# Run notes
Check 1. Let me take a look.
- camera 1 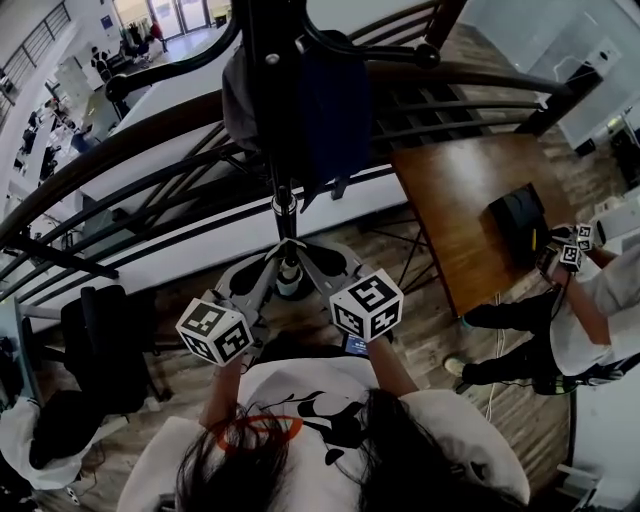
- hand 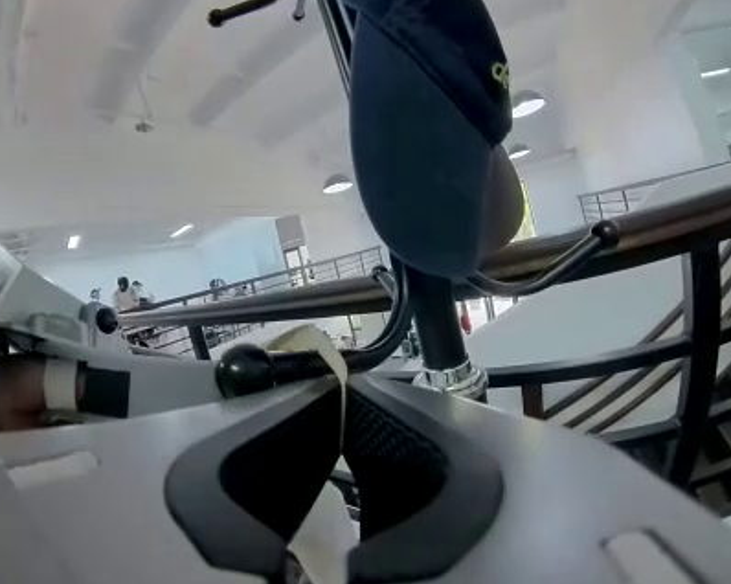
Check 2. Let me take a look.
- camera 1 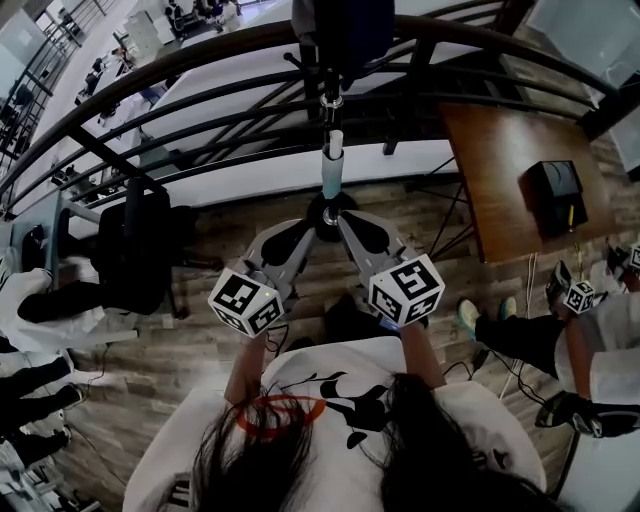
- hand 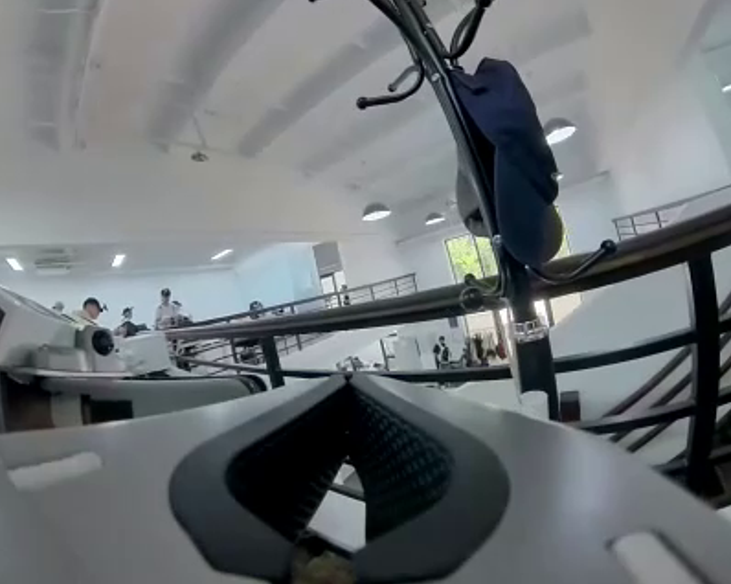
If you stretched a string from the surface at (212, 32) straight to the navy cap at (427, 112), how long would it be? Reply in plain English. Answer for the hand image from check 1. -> In the real scene, the surface at (212, 32) and the navy cap at (427, 112) are separated by 345 centimetres, point to point.
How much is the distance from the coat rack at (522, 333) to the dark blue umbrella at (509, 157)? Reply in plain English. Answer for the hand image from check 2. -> The segment joining the coat rack at (522, 333) and the dark blue umbrella at (509, 157) has a length of 22 centimetres.
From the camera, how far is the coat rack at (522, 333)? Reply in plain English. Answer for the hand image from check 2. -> The camera sees the coat rack at (522, 333) at a depth of 35 centimetres.
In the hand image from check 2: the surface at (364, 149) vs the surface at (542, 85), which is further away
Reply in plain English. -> Of the surface at (364, 149) and the surface at (542, 85), the camera is farther from the surface at (364, 149).
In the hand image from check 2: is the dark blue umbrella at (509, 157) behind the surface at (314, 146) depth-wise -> No.
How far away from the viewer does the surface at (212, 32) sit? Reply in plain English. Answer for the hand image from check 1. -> From where the picture was taken, the surface at (212, 32) is about 183 centimetres away.
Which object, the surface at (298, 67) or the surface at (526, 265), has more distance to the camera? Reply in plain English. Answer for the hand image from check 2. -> Between the surface at (298, 67) and the surface at (526, 265), the more distant from the lens is the surface at (298, 67).
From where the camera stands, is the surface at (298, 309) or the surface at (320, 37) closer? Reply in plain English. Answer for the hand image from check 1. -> Between the surface at (298, 309) and the surface at (320, 37), the lens is nearest to the surface at (298, 309).
